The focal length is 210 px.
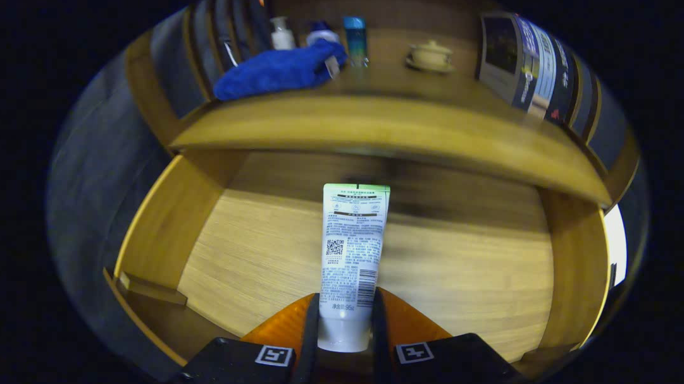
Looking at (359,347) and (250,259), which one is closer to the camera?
(359,347)

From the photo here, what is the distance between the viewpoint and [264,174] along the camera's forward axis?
30.4 cm

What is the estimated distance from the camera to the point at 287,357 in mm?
51

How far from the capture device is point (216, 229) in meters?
0.244

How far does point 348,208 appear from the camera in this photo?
0.427ft

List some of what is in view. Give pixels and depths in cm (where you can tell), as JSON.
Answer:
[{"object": "blue cap", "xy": [319, 26]}, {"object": "saucer", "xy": [433, 67]}, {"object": "white tube", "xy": [353, 256], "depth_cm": 12.3}, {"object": "small white bottle", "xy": [281, 33]}, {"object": "open drawer", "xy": [188, 199]}, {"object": "slim blue-capped bottle", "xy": [355, 40]}]

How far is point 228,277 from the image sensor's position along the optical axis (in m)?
0.196

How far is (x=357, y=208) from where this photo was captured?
129 mm

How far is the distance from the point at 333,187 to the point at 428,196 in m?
0.171

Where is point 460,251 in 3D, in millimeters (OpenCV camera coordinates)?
(136, 74, 200)

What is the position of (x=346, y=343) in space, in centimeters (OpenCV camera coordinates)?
(0.2, 10.9, 9.7)

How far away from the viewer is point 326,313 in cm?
10.9

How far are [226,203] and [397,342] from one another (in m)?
0.291

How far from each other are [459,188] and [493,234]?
89 millimetres

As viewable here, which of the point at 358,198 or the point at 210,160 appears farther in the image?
the point at 210,160

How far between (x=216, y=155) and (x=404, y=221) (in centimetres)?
27.3

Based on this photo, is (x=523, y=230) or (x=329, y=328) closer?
(x=329, y=328)

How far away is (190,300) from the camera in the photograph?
17.6 centimetres
